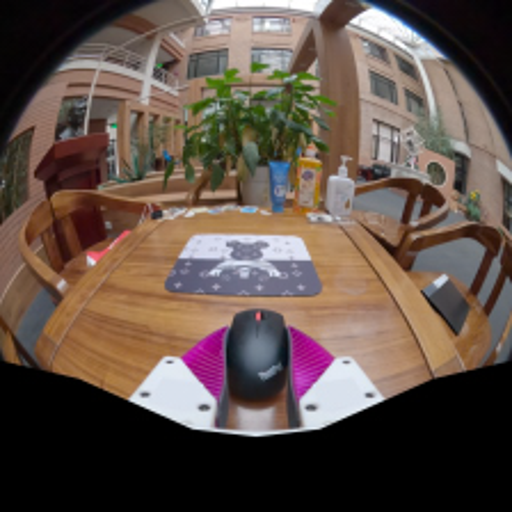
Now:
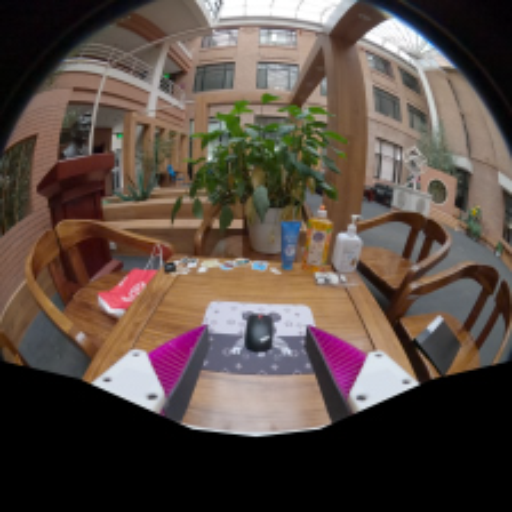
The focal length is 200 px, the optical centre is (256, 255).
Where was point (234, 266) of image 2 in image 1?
[222, 211]
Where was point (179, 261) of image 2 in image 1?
[167, 210]
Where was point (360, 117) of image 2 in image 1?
[351, 90]
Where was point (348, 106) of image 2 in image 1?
[339, 79]
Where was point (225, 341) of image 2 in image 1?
[204, 265]
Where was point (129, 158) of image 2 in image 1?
[124, 144]
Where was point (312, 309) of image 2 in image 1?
[303, 240]
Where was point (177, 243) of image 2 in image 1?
hidden
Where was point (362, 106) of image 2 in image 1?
[353, 79]
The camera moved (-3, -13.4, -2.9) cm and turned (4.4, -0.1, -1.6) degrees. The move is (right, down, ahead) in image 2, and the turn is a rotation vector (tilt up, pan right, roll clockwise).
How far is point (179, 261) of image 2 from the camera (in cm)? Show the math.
In image 1: (167, 210)
Lens distortion: too large to triangulate
Depth by eye ≈ 67.8 cm
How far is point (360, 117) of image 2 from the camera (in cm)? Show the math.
In image 1: (351, 90)
Lens distortion: too large to triangulate
Depth by eye ≈ 124.1 cm
